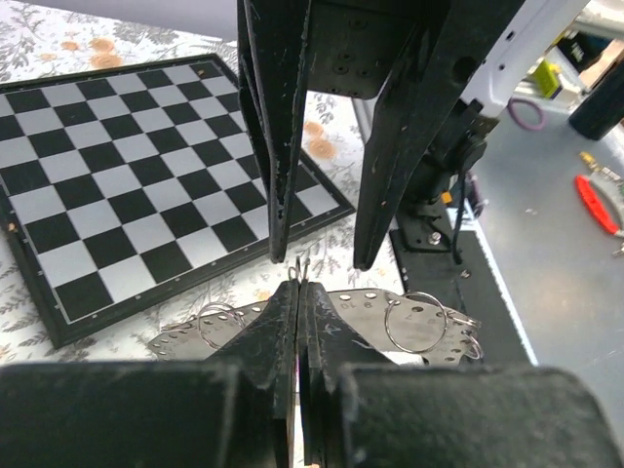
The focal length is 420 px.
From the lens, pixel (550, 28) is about 36.6 centimetres away.
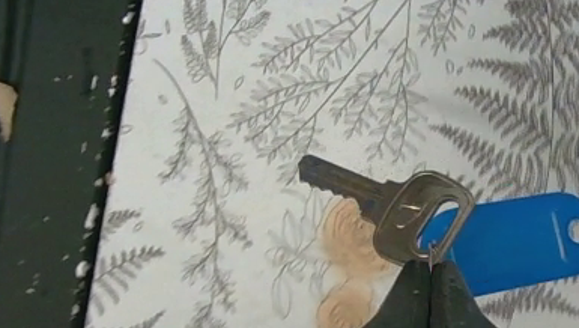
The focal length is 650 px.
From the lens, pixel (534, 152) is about 26.2 centimetres away.
